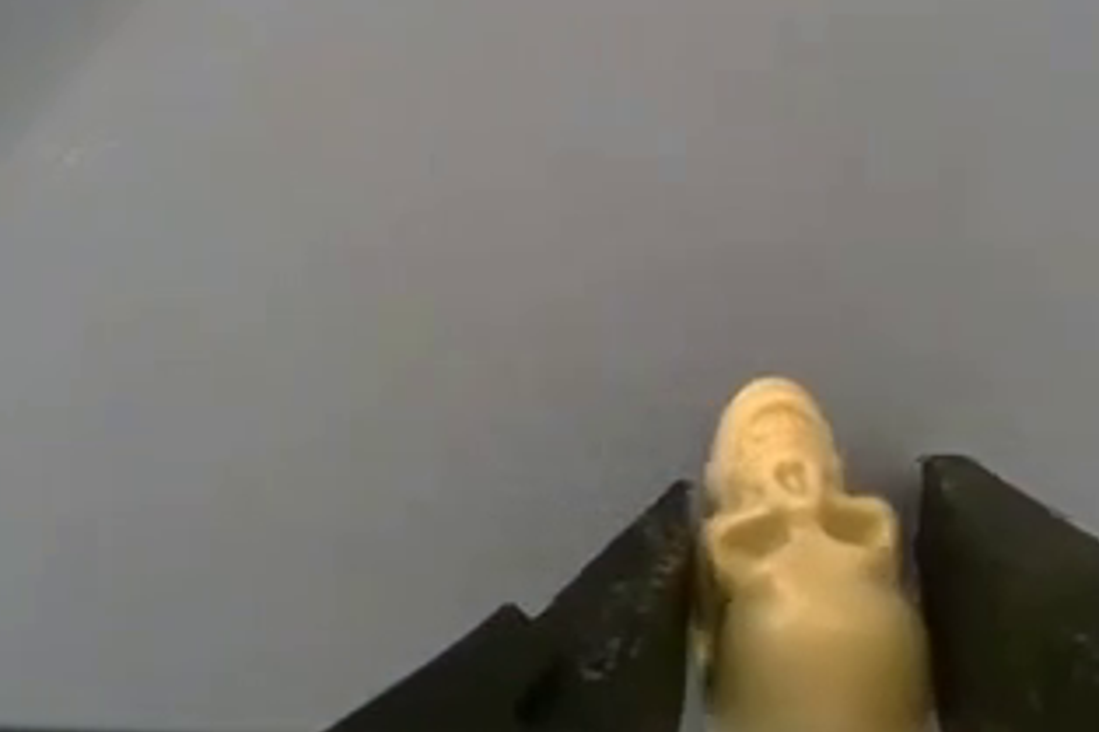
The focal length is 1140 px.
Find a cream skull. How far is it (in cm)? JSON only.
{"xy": [789, 586], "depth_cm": 8.6}
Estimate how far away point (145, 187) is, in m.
0.110
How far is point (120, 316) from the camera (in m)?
0.108
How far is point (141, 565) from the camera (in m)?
0.103
